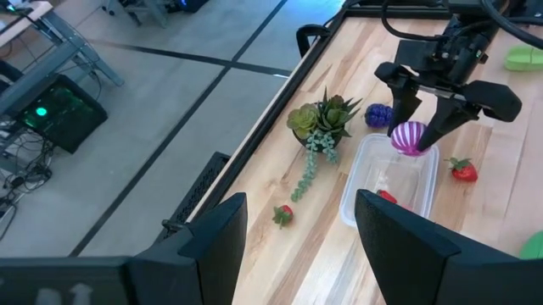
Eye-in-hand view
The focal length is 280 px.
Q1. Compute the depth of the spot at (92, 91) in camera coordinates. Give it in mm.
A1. approx. 2752mm

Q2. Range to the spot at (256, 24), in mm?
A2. approx. 2554mm

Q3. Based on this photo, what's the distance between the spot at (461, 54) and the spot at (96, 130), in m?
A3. approx. 2.728m

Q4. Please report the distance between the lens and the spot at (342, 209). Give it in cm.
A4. approx. 42.5cm

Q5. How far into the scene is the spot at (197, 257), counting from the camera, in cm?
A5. approx. 6.0cm

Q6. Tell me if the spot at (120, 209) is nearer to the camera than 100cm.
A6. nope

